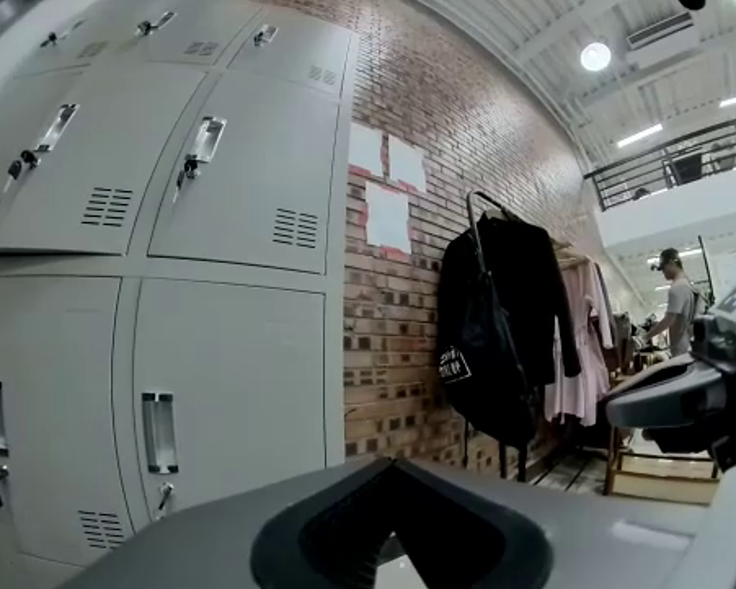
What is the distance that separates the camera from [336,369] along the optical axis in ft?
1.190

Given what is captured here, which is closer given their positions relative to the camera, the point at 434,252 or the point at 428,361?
the point at 428,361

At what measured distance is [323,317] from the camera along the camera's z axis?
37.6 cm

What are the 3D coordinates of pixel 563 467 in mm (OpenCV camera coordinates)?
(1369, 1151, 1147)

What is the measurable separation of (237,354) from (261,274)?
0.391ft

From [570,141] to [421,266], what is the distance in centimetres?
448.8

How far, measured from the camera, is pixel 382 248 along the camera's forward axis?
38.28 inches

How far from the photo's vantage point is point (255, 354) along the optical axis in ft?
1.043

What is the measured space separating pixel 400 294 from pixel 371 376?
1.105 ft

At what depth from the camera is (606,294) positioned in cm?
101.7

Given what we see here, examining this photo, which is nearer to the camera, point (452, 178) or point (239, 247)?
point (239, 247)

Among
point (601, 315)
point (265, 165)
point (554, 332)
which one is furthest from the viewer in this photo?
point (601, 315)

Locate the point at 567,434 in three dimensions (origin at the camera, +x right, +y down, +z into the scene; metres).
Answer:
(1.567, 1.043, 1.383)

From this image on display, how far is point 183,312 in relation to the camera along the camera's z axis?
29.0 centimetres

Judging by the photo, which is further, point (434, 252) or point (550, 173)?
point (550, 173)

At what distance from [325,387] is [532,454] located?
1638mm

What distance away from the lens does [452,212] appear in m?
1.214

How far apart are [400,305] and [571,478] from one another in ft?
5.212

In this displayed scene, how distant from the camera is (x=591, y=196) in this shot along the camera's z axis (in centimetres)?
291.2

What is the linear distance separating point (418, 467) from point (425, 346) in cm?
90.9

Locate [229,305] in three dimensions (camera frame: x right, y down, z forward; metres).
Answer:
(-0.191, 0.011, 0.320)

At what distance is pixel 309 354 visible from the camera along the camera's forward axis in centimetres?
35.0

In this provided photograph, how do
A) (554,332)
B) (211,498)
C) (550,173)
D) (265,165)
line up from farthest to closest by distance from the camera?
(550,173), (554,332), (265,165), (211,498)
